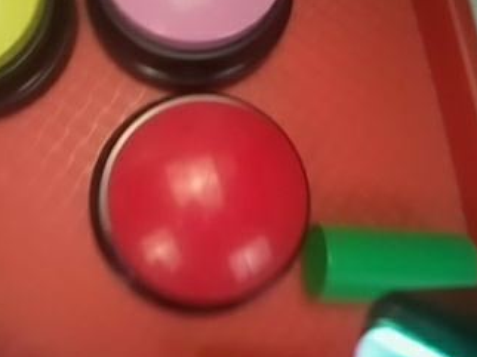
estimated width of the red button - 73 mm
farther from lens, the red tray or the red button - the red tray
